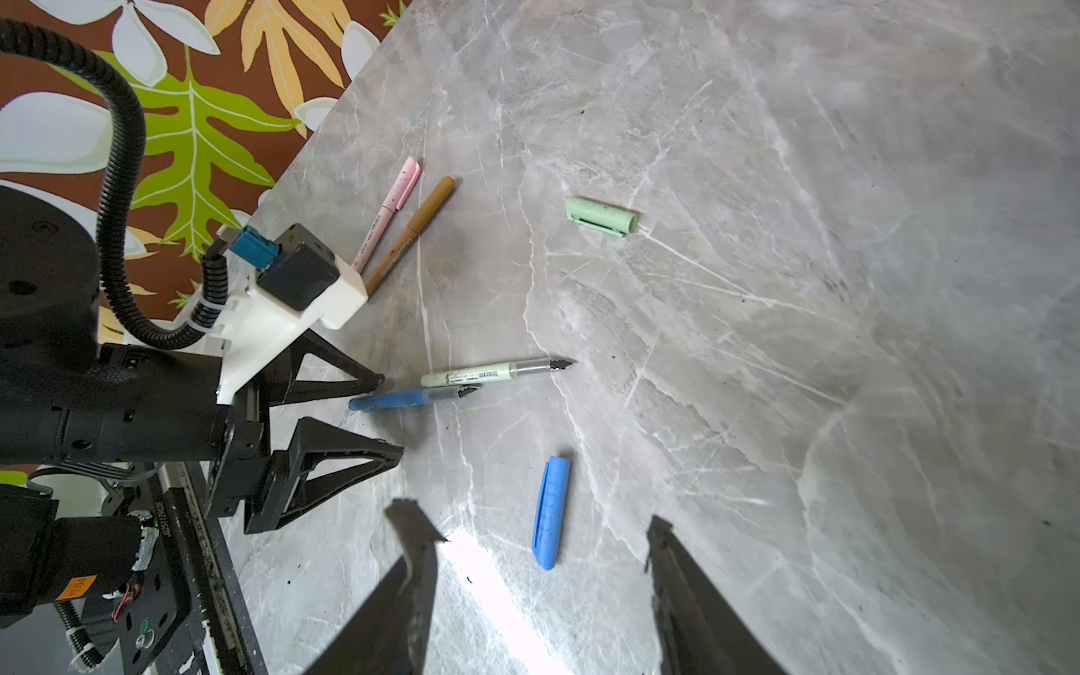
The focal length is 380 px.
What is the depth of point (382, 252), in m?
0.380
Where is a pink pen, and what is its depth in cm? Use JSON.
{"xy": [410, 172], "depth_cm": 39.0}
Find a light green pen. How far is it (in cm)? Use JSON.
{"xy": [504, 371], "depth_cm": 27.0}
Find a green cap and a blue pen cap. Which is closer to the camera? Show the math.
Green cap: at (616, 221), depth ≈ 27.3 cm
Blue pen cap: at (557, 472), depth ≈ 23.0 cm
Compare the depths: 23.0 < 27.3
Closer to the camera: blue pen cap
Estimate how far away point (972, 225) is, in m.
0.197
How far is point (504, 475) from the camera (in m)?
0.255
